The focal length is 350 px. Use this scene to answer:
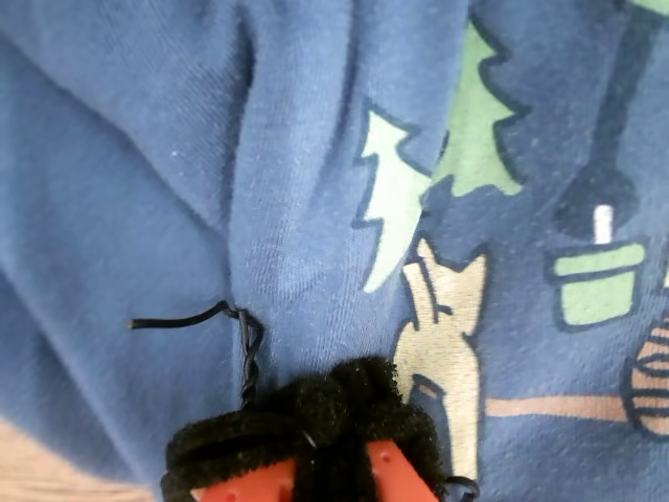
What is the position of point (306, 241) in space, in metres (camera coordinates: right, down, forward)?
(0.000, -0.002, 0.089)

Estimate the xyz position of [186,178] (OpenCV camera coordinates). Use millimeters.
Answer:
(-30, -18, 88)

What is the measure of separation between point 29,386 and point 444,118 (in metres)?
0.141

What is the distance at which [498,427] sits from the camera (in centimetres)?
10.1

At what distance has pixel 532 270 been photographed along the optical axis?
9.1 centimetres

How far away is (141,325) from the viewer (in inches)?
3.91

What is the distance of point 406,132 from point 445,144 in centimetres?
1.2

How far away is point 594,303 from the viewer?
0.300 ft

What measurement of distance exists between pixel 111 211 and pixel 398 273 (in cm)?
7.8

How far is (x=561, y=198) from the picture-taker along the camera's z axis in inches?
3.44

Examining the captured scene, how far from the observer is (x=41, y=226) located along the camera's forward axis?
9.6cm

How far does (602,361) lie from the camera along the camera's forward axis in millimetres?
95

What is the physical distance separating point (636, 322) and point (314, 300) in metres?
0.083

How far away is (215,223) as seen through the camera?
92 millimetres

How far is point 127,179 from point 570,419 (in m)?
0.139

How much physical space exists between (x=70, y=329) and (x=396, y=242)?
0.305 feet

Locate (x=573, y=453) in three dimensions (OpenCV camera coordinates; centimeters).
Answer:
(7.6, 5.8, 9.9)

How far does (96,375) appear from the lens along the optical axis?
10.1 centimetres
